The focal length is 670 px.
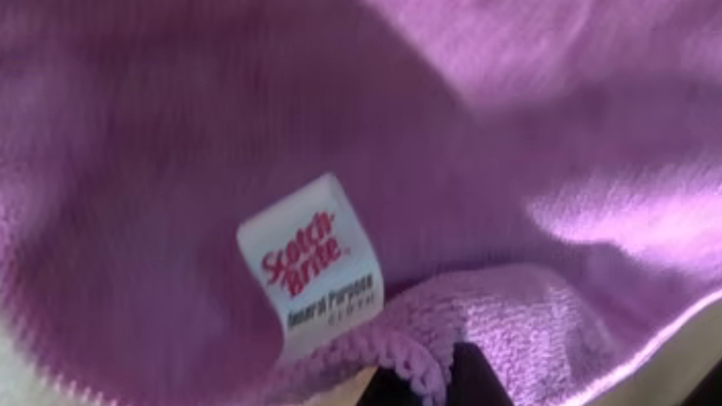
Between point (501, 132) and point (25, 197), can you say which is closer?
point (25, 197)

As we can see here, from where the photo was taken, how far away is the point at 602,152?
18.1 cm

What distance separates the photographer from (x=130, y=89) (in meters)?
0.120

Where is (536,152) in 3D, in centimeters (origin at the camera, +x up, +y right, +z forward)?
(1.4, 4.7, 17.5)

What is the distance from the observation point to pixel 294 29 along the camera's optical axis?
0.137m

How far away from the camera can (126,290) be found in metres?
0.124

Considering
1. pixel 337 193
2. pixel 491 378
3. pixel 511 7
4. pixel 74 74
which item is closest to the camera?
pixel 491 378

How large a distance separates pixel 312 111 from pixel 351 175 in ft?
0.053

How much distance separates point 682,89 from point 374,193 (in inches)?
4.34

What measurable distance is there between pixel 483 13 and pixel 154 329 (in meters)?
0.106

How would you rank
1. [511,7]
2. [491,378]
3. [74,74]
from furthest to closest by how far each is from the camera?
[511,7] → [74,74] → [491,378]

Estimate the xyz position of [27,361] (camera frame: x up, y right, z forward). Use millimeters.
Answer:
(-30, -63, 136)

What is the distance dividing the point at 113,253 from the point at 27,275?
0.044ft

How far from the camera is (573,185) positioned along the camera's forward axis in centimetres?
17.6

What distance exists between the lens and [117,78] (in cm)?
11.8

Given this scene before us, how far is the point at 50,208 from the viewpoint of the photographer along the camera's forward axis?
4.60 inches

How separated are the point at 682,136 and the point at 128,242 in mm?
154

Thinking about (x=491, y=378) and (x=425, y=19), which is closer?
(x=491, y=378)

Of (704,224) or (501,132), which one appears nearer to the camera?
(501,132)

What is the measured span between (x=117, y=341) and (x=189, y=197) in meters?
0.028

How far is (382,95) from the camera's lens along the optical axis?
0.153m

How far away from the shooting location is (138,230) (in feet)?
0.409

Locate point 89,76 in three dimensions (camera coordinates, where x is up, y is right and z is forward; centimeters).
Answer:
(2.2, -4.5, 11.5)
